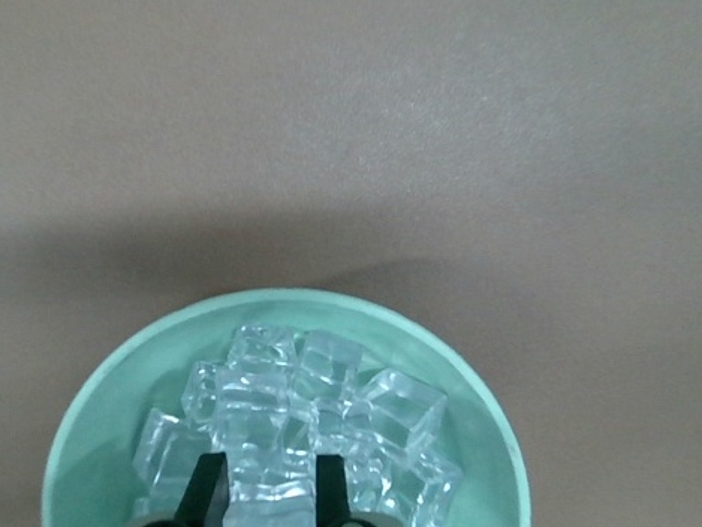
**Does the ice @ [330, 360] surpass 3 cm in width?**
Nope.

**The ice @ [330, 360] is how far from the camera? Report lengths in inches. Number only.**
7.6

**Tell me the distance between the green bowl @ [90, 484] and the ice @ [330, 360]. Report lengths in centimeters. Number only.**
8.5

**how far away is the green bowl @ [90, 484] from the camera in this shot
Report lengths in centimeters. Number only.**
17.9

